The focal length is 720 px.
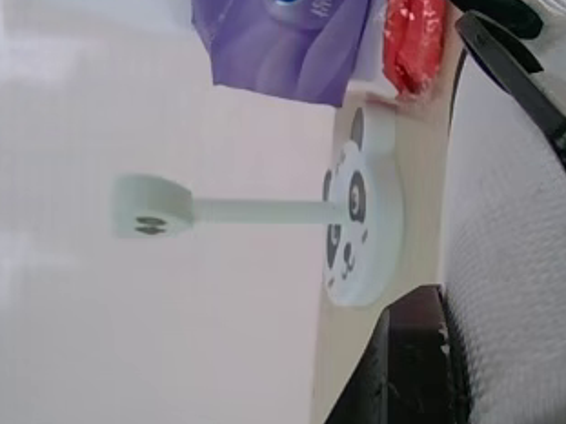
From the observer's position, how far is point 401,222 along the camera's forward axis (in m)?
0.345

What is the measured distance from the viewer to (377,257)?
1.140ft

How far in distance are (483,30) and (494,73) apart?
0.046 ft

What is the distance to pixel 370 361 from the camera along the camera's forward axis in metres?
0.070

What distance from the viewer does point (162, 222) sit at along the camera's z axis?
0.365m

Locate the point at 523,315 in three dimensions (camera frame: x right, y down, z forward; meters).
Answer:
(0.022, 0.010, 0.064)

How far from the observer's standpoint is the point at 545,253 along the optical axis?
6.6 cm

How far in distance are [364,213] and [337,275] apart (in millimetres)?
50

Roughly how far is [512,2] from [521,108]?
0.031 m

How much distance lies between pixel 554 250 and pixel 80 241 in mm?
622

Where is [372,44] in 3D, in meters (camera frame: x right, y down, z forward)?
(0.040, -0.074, 0.320)

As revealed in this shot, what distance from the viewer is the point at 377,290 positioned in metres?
0.367

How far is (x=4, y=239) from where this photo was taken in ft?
2.109

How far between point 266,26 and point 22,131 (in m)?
0.364

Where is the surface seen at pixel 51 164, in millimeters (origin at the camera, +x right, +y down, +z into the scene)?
(-188, -38, 628)

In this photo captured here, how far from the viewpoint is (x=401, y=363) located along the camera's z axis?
6.7 cm

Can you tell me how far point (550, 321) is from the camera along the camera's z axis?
6.1 cm
